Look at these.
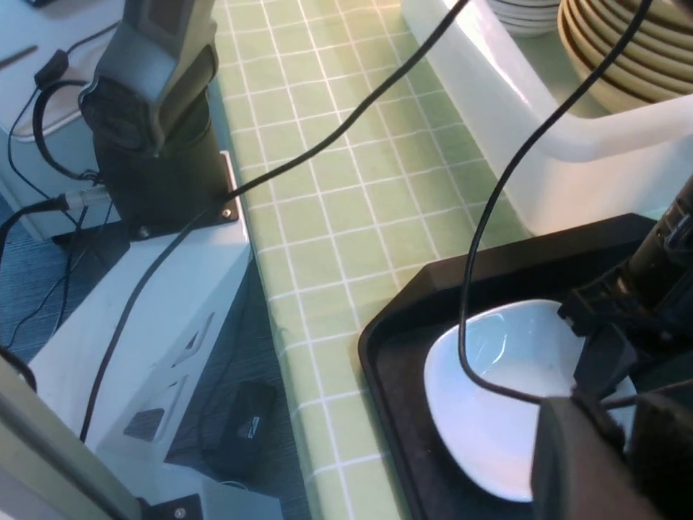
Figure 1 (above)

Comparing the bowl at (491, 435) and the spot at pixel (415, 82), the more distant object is the spot at pixel (415, 82).
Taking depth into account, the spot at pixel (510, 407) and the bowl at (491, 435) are 2.6 cm apart.
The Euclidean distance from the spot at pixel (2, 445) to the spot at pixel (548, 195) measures 36.8 cm.
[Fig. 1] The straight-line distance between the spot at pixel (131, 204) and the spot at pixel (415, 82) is 29.3 cm.
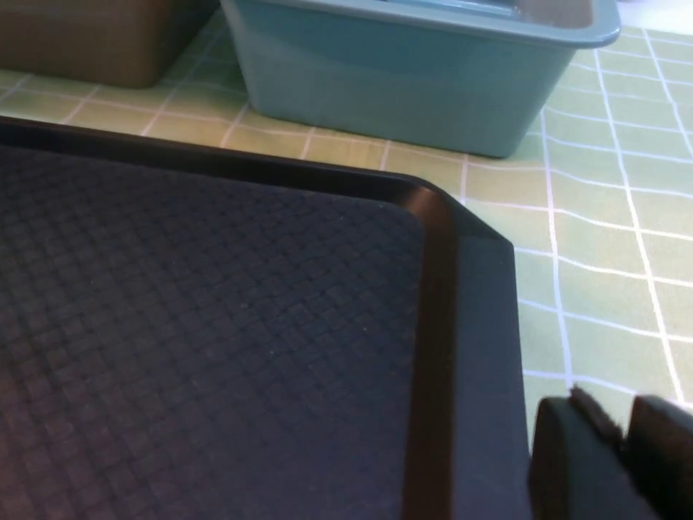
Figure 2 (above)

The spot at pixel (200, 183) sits 33.6 cm from the camera.
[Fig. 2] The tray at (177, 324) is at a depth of 26.8 cm.
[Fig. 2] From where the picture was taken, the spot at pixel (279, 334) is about 26.4 cm away.
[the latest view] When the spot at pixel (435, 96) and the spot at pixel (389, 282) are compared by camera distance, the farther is the spot at pixel (435, 96).
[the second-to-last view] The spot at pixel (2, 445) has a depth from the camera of 21.0 cm.
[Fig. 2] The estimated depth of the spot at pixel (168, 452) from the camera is 22.5 cm.
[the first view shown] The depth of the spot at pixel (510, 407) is 44.0 cm.
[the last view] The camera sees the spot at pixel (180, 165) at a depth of 33.8 cm.
